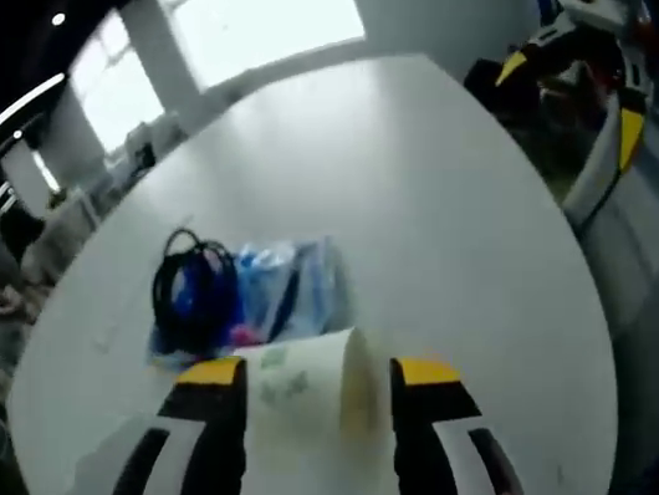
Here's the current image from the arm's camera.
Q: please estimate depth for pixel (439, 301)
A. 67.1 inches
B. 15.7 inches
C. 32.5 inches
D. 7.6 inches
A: D
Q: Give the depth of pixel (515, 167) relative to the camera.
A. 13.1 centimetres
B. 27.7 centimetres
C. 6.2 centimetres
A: B
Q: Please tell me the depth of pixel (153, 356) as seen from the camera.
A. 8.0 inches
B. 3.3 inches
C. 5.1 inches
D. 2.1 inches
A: A
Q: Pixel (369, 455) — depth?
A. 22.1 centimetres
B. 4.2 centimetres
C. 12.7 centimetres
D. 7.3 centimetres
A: C
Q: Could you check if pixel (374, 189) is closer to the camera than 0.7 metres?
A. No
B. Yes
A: B
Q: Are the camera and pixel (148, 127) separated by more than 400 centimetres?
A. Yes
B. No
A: B
